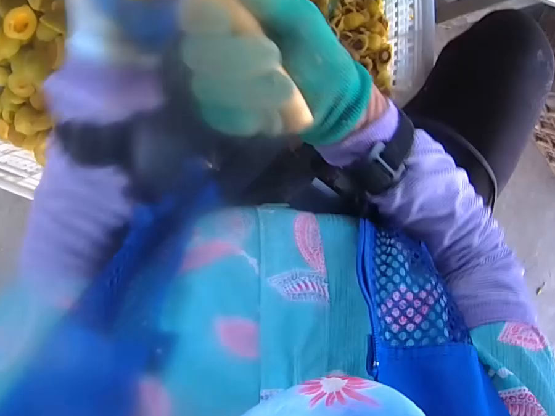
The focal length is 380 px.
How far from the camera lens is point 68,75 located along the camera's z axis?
0.708ft

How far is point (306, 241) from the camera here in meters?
0.259

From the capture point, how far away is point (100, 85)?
0.222m

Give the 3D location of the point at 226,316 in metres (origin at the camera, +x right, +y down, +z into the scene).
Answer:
(-0.027, 0.063, 0.212)

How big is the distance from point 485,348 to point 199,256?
0.197 metres

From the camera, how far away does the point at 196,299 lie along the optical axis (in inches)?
8.53

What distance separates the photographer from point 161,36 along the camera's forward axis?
23.0 cm

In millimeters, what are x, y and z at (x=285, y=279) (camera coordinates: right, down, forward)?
(6, 45, 234)

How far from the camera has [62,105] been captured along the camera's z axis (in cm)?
21.9

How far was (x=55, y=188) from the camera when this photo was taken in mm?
250

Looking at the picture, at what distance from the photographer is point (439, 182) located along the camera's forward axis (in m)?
0.264

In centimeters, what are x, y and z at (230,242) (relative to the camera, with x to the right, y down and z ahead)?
(-3.1, 2.3, 25.0)

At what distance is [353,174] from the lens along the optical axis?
271 mm
